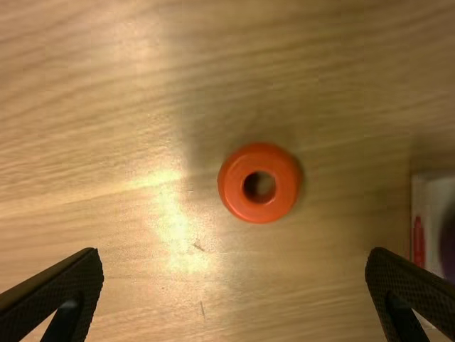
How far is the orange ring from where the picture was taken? 5.4 in.
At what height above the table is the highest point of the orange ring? 0.8 in.
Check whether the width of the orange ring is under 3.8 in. Yes.
